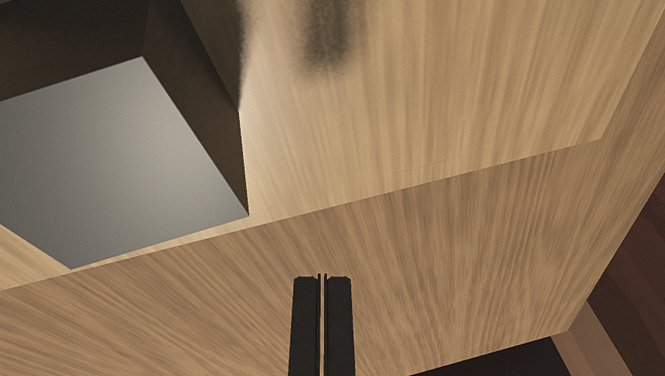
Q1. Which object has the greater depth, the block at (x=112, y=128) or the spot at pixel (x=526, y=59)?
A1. the spot at pixel (x=526, y=59)

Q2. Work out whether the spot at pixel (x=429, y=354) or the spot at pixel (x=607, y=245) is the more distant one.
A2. the spot at pixel (x=429, y=354)

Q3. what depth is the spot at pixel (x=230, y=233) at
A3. 19.7cm

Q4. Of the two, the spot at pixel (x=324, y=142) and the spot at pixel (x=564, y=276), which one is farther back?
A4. the spot at pixel (x=564, y=276)

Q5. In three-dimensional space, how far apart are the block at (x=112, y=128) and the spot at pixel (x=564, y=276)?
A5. 32.7cm

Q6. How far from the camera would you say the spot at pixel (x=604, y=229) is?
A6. 27.2cm

